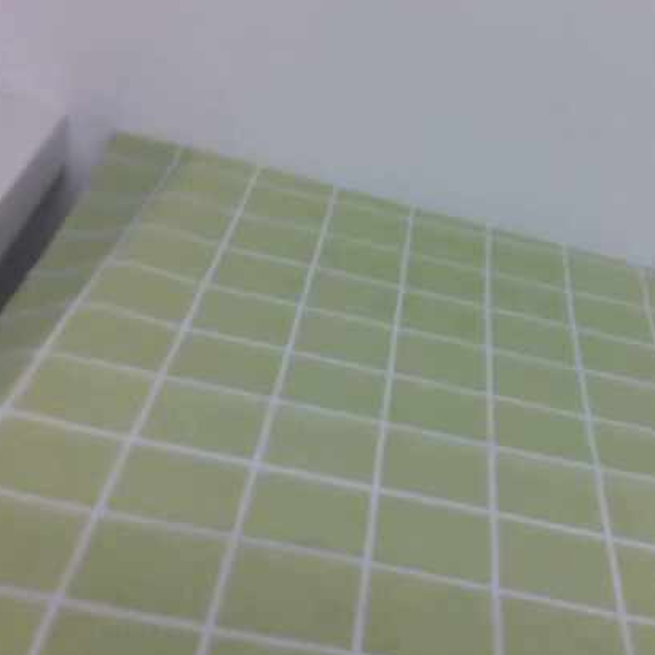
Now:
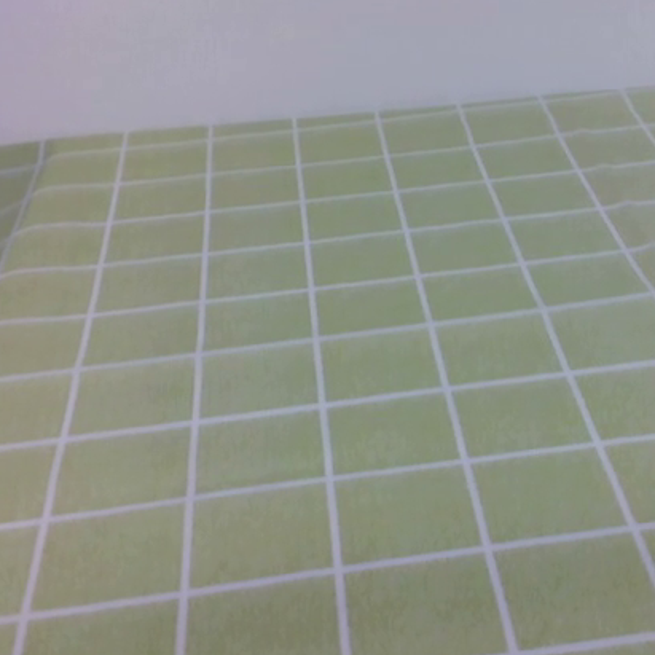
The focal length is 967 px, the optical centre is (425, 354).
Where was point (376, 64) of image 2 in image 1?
[504, 185]
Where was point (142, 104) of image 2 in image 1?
[282, 146]
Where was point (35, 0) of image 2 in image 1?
[226, 26]
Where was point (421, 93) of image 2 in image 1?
[534, 224]
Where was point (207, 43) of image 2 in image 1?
[362, 116]
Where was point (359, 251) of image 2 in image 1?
[441, 352]
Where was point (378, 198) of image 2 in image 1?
[470, 308]
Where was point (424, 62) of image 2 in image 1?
[547, 199]
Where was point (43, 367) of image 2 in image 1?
[128, 361]
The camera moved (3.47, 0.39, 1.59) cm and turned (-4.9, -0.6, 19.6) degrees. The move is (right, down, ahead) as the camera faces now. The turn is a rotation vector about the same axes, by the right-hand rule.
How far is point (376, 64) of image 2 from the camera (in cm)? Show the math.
In image 1: (504, 185)
Lens distortion: small
Corrected for the turn = (504, 185) rotated by (4.9, 0.6, -19.6) degrees = (439, 81)
Disparity in x = 439 - 376 = 63 px
Pixels from centre = 439 - 425 = 14 px
Depth = (focal length * move right - pixels from centre * move ahead) / disparity = (967 * 3.47 - 14 * 1.59) / 63 = (3355.49 - 22.26) / 63 = 3333.23 / 63 = 52.9 cm
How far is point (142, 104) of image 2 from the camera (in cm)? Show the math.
In image 1: (282, 146)
Lens distortion: small
Corrected for the turn = (282, 146) rotated by (4.9, 0.6, -19.6) degrees = (213, 120)
Disparity in x = 213 - 142 = 71 px
Pixels from centre = 213 - 425 = -212 px
Depth = (focal length * move right - pixels from centre * move ahead) / disparity = (967 * 3.47 - (-212) * 1.59) / 71 = (3355.49 - (-337.08)) / 71 = 3692.57 / 71 = 52.0 cm
